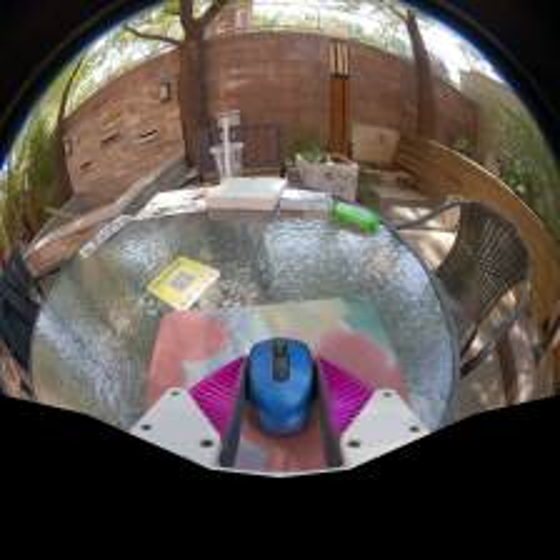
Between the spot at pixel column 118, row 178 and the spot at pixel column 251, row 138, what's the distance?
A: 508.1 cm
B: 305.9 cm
B
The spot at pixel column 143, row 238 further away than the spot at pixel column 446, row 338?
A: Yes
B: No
A
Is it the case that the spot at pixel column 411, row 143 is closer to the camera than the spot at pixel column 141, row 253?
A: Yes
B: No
B
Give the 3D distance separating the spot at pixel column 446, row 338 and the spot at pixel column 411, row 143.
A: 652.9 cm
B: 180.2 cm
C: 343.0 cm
C
